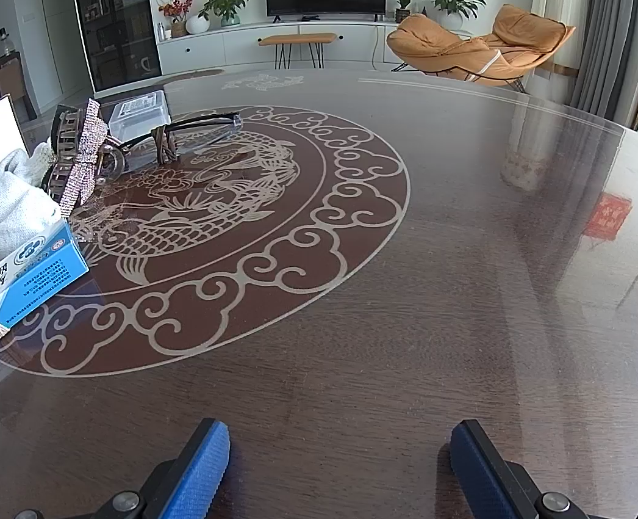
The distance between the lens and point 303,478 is 10.1 cm.
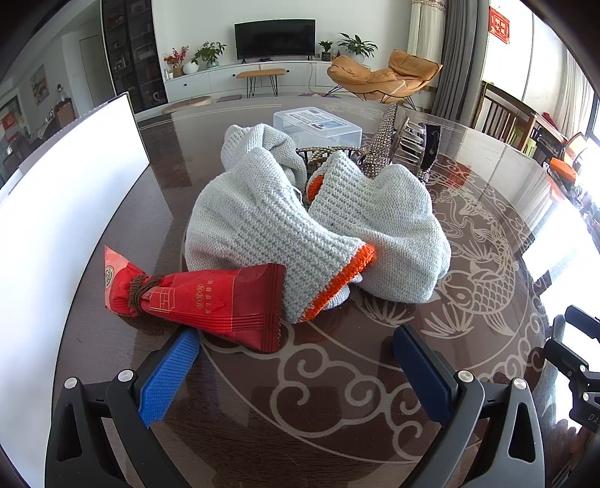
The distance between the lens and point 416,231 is 10.4 cm.
